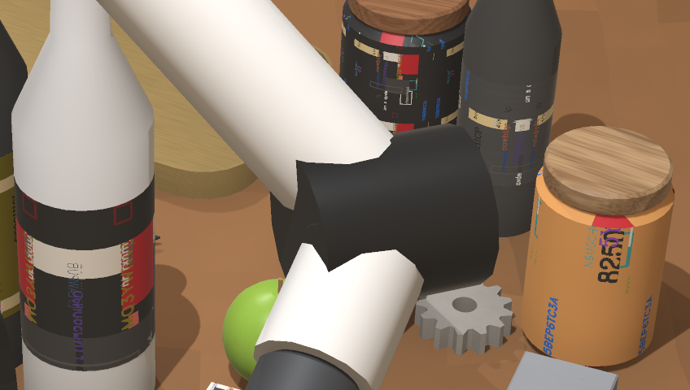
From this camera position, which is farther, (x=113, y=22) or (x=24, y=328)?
(x=113, y=22)

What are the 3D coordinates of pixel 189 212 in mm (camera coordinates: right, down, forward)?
(-101, 11, 1461)

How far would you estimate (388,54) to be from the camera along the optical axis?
4.671 ft

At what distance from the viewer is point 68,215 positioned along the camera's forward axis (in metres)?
1.202

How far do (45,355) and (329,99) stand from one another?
0.472m

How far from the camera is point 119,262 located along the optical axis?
1.227 metres

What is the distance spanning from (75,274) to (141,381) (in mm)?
96

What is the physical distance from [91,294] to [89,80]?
0.129m

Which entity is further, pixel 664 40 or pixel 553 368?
pixel 664 40

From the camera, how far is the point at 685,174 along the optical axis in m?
1.522

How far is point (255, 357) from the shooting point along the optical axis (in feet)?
2.741

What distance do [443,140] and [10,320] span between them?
515 millimetres

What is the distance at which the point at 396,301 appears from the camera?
82.8 cm

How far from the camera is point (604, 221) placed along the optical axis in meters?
1.283

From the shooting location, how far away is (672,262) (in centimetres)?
143.9

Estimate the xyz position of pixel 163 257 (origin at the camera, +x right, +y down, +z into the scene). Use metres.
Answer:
(-0.114, 0.039, 1.420)
